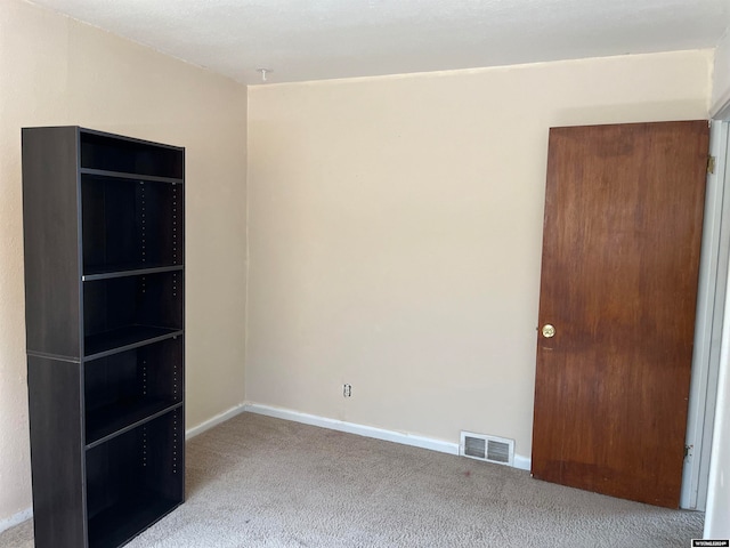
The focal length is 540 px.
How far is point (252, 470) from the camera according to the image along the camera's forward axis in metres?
3.20

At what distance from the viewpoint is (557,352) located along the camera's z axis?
10.0 feet

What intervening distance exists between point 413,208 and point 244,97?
5.01 feet

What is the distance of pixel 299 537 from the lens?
2.54 metres

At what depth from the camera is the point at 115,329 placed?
8.91 ft

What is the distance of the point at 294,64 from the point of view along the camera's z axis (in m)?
3.29

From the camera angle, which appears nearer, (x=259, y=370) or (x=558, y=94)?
(x=558, y=94)

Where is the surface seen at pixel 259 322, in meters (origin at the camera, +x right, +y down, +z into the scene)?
(-0.80, 0.37, 4.05)

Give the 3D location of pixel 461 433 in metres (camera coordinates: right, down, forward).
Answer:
(0.63, 1.03, 3.48)

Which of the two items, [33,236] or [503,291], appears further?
[503,291]

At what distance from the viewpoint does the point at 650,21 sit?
242cm

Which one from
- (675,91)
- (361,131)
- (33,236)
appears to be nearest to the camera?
(33,236)

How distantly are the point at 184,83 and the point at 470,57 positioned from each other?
1747 millimetres

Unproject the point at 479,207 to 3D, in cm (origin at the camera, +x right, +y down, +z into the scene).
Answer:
(71, -41, 330)

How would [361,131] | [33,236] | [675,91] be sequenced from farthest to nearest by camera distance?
[361,131], [675,91], [33,236]

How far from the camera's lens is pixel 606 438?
297 centimetres

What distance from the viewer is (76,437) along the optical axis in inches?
86.5

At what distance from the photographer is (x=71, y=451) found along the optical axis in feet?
7.25

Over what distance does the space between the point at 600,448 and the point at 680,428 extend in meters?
0.41

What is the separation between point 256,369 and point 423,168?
6.46 feet

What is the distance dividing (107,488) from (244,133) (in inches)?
97.2

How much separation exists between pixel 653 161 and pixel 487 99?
100 centimetres

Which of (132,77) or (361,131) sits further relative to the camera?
(361,131)
